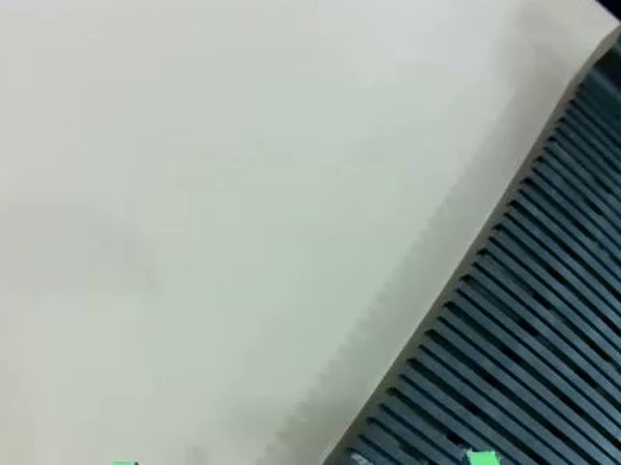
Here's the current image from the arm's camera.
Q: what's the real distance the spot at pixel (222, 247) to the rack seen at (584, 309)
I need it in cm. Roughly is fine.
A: about 18 centimeters
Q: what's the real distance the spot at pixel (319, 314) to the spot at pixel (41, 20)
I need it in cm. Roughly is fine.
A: about 22 centimeters
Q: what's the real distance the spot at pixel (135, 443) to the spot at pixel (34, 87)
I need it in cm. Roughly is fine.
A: about 19 centimeters
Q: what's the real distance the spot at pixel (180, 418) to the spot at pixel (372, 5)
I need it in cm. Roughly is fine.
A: about 25 centimeters
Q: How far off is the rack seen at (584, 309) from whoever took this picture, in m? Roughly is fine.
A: about 0.27 meters
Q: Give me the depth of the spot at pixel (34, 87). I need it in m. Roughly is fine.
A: about 0.27 meters
